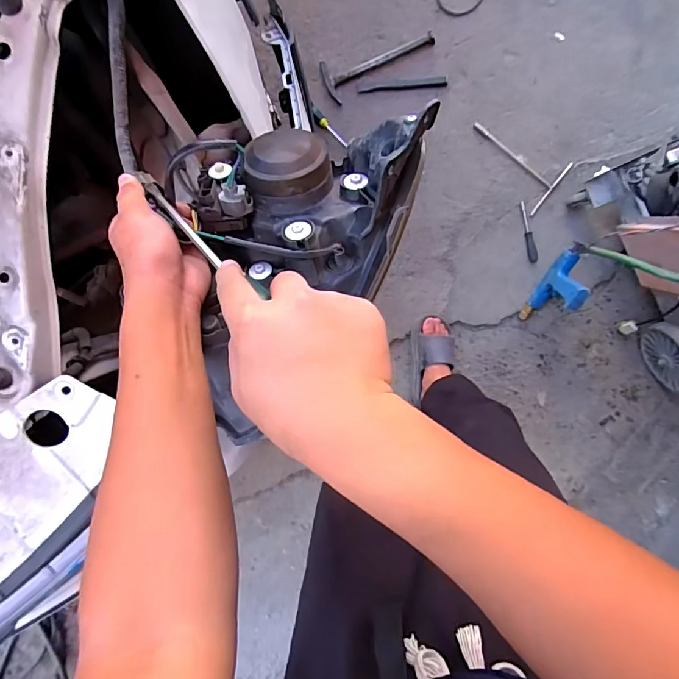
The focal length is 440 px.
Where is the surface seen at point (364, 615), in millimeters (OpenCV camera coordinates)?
(26, 284, 451)

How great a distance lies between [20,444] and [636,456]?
1.417 meters

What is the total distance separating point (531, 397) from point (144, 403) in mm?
1154

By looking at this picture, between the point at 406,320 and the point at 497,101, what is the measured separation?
64.9cm

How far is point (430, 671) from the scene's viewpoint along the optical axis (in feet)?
1.227

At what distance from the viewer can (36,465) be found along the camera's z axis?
0.437 meters

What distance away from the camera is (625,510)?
122.9 centimetres

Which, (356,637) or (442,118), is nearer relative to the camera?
(356,637)

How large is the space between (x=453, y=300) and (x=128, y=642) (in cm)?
111.7

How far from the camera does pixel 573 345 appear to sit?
123.5 centimetres

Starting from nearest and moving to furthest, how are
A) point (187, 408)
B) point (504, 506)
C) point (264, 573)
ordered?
point (504, 506), point (187, 408), point (264, 573)

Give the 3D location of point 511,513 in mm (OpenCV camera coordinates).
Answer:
(83, 84, 213)

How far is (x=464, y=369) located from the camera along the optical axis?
1238 mm

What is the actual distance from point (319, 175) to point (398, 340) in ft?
2.921

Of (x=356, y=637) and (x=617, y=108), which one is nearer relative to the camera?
(x=356, y=637)

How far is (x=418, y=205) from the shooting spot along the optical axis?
1.158 metres

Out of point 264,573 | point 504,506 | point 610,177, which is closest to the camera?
point 504,506

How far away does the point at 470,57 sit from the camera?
47.01 inches

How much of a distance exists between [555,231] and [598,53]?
495 mm

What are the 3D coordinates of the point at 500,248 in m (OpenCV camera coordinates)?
(0.450, -0.254, 1.224)

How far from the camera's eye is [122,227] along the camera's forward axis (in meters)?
0.353

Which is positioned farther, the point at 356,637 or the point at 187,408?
the point at 356,637

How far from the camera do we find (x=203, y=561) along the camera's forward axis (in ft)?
0.917
